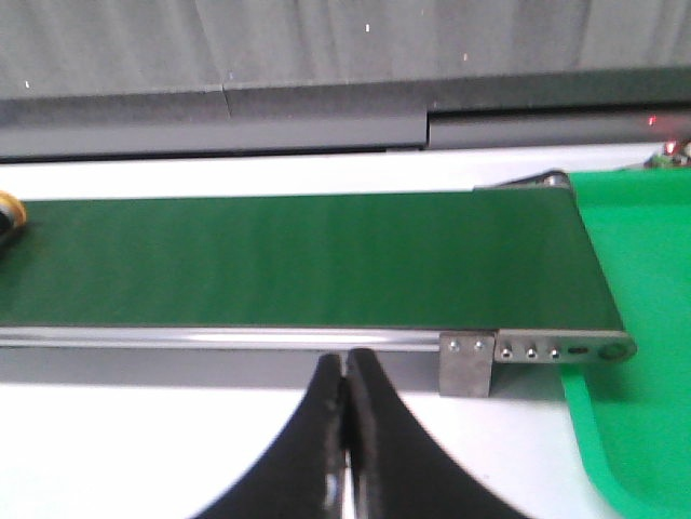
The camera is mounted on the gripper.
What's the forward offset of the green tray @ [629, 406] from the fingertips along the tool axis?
19.8 cm

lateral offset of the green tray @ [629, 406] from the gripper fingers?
Right: 18.5 cm

